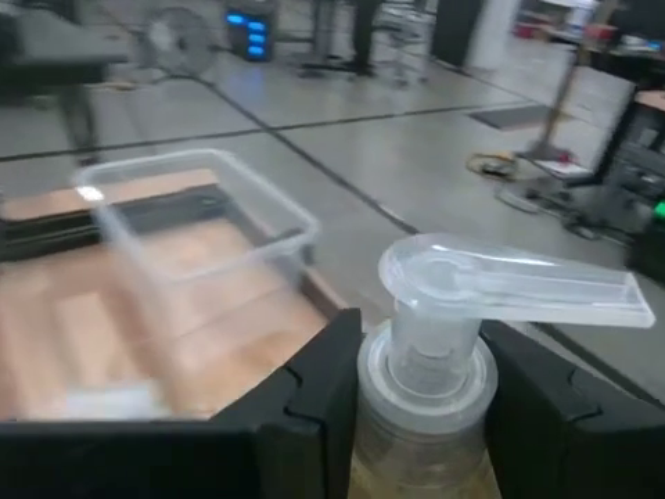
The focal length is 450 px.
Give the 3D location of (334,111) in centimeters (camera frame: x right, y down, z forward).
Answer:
(2.7, -119.8, 391.1)

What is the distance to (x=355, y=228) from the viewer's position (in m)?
2.446

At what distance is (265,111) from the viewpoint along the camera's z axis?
3.688 m

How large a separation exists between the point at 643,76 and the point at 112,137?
338.6 centimetres

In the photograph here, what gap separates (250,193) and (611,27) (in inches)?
122.53

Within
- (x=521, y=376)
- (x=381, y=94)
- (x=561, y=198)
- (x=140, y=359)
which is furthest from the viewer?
(x=381, y=94)

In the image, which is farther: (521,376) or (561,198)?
(561,198)

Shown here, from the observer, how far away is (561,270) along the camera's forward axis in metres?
0.077

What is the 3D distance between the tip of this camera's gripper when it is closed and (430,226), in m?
2.516

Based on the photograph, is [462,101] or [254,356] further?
[462,101]

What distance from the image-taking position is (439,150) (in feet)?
11.499

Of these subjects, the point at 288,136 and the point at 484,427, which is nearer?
the point at 484,427

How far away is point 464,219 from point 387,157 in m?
0.877

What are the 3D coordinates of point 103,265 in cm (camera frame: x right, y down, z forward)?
(-29.8, 2.1, 61.2)

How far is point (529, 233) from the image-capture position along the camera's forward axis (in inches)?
103.09

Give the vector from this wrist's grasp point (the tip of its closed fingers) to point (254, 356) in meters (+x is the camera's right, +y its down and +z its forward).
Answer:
(-0.109, 0.105, 0.417)

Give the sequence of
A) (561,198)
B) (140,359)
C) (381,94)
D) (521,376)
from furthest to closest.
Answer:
1. (381,94)
2. (561,198)
3. (140,359)
4. (521,376)

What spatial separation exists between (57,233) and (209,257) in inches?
8.06

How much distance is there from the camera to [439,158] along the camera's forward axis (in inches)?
132.91

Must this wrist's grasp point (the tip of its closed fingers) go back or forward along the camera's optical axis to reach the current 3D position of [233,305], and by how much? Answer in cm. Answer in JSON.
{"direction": "forward", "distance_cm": 37.3}

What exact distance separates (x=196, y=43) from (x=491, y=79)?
11.675 ft

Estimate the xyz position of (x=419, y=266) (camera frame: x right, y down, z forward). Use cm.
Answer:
(1.5, 0.3, 7.6)

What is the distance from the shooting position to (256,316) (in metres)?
0.518

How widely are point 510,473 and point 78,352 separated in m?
0.522

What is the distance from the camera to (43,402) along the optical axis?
447 millimetres

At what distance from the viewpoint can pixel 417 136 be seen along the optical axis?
369.6 centimetres

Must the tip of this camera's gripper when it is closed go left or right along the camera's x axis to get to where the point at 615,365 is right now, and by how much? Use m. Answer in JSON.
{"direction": "right", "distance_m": 1.186}
